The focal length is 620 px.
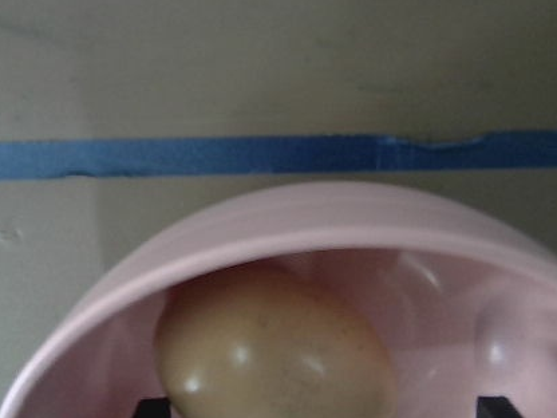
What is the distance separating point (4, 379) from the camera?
0.588 ft

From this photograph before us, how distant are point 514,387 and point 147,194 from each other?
3.91 inches

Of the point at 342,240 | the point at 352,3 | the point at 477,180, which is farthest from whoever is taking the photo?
the point at 477,180

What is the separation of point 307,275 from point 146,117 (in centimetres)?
5.3

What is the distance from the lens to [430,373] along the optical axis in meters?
0.166

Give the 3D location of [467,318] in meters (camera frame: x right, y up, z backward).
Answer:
(0.046, -0.027, -0.152)

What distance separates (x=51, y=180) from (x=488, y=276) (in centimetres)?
10.2

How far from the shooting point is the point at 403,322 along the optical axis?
160mm

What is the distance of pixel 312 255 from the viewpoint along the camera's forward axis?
5.87 inches

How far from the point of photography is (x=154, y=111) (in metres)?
0.138

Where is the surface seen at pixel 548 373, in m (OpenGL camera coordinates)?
(0.059, -0.036, -0.136)

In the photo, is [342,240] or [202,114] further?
[202,114]

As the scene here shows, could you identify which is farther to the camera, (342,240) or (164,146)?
(164,146)

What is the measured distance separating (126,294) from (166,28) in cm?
6.1

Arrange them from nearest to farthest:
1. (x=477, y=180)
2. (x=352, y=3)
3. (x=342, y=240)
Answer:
(x=342, y=240) → (x=352, y=3) → (x=477, y=180)

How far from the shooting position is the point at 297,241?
91 mm

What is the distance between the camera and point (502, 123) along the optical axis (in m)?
0.142

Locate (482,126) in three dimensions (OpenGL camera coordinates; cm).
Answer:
(4.7, 1.9, -14.2)

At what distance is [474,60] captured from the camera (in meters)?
0.134

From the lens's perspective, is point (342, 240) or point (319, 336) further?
point (319, 336)

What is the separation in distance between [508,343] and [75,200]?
4.20 inches

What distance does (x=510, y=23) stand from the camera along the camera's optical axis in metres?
0.131

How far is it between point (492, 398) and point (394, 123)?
0.224ft
